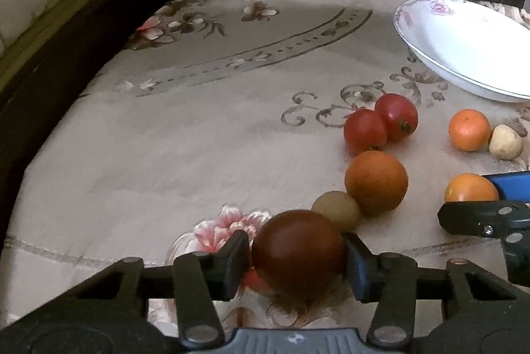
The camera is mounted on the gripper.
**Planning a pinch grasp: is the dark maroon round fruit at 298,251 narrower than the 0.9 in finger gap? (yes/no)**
no

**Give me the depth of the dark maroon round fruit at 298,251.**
11.7 cm

